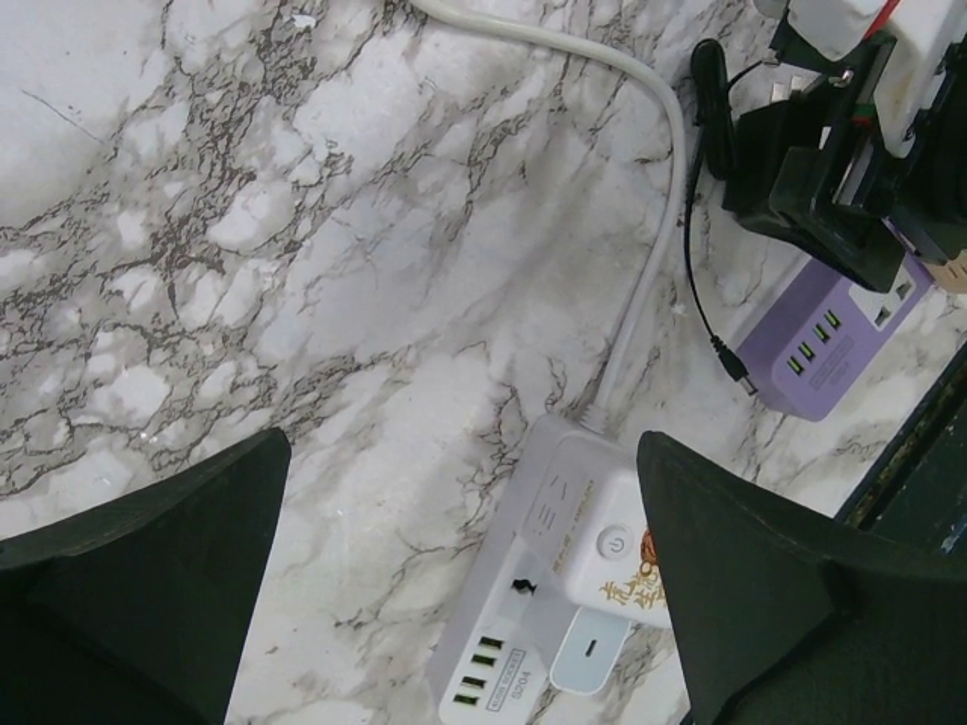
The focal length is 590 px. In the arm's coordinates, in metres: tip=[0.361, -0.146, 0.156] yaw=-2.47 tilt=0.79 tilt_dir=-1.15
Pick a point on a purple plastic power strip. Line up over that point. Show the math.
Purple plastic power strip: at (818, 339)
Spot straight below the gripper: (404, 377)
Offset right in the image ≈ 0.211 m
Offset up in the image ≈ 0.016 m
Image right, in the arm's axes = (cos(yaw), sin(yaw)) = (cos(-2.47), sin(-2.47)) = (-0.783, -0.622)
Image up, in the arm's axes = (-sin(yaw), cos(yaw)) = (0.622, -0.783)
Move = offset right × image right + offset up × image up = 0.211 × (-0.783, -0.622) + 0.016 × (0.622, -0.783) = (-0.155, -0.144) m
Target = tip + move = (0.361, -0.146) + (-0.155, -0.144) = (0.206, -0.290) m
Length of the move = √((-0.155)² + (-0.144)²) = 0.212 m
Lined up already (within 0.02 m)? 0.212 ≥ 0.02, so no
